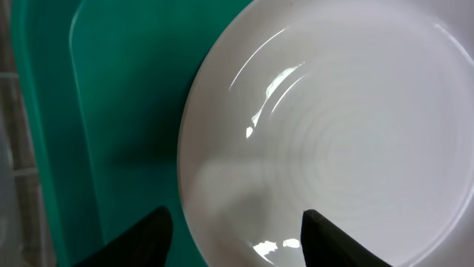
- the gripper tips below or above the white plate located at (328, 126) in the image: below
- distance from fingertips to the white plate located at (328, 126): 0.072 metres
